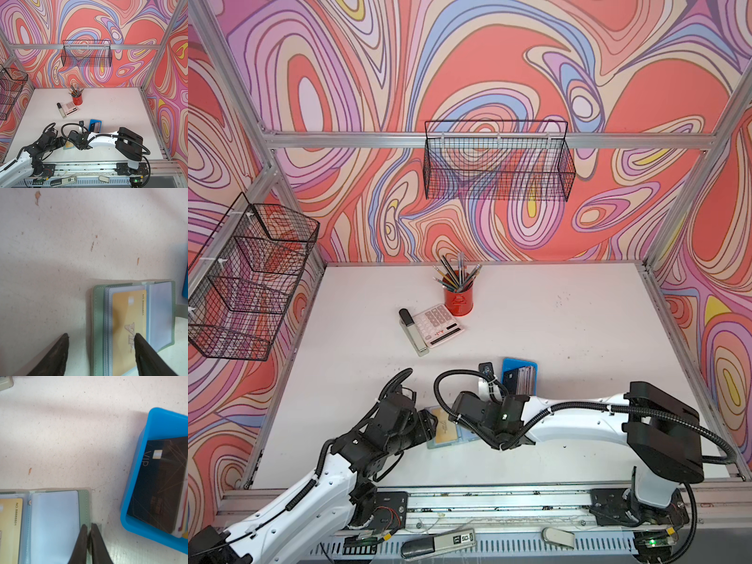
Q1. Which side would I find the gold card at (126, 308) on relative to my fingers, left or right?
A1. That's right.

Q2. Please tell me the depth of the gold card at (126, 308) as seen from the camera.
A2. Somewhere near 11.7 cm.

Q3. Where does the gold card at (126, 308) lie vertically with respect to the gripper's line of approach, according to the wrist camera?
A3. 0.9 cm up in the wrist view.

